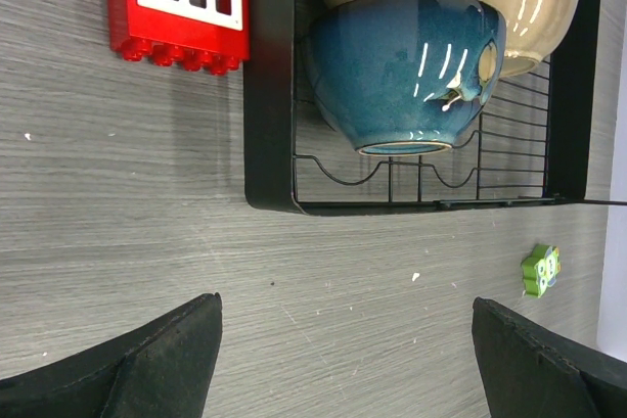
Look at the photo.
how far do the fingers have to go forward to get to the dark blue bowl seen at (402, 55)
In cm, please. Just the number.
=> 13.3
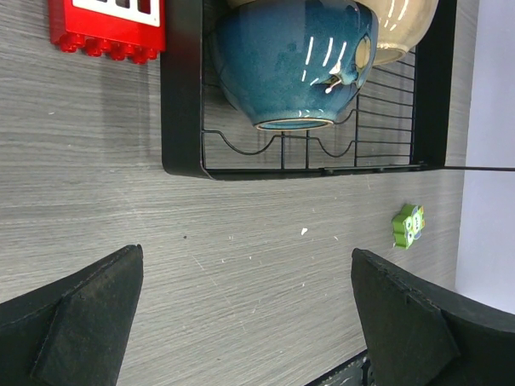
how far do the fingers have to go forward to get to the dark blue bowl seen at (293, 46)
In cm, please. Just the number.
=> 13.4
